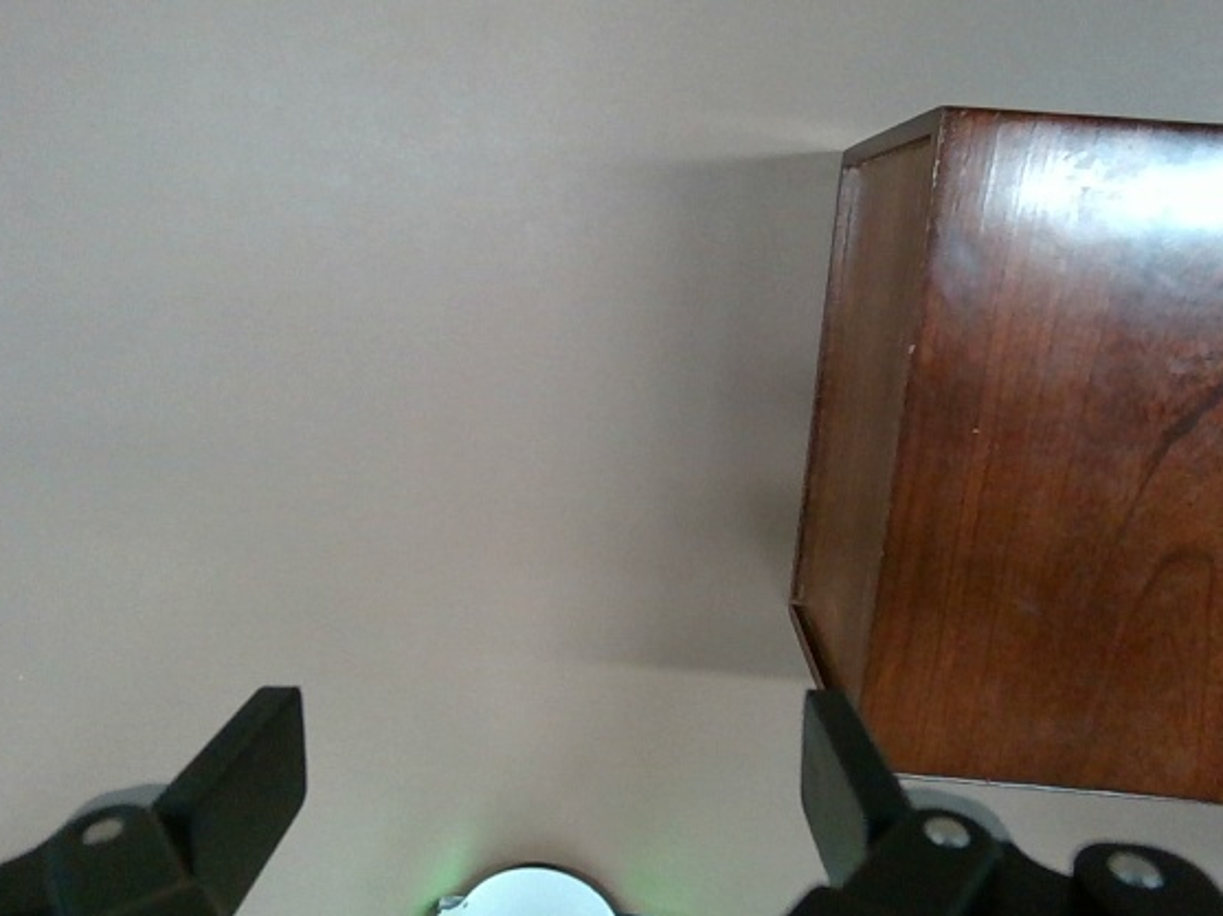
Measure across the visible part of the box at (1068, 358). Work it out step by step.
True size ≈ 33.9 cm
Opposite edges: (1040, 782), (1084, 118)
Apparent size = √((1084 - 1040)² + (782 - 118)²) = 665 px
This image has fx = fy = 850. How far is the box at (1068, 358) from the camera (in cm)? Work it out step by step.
Depth = focal length × true size / apparent size = 850 × 33.9 / 665 = 43.3 cm
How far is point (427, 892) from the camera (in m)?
0.734
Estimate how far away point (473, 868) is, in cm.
72.7
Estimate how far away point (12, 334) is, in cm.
65.2
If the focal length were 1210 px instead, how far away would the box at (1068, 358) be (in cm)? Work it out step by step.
Depth = focal length × true size / apparent size = 1210 × 33.9 / 665 = 61.7 cm
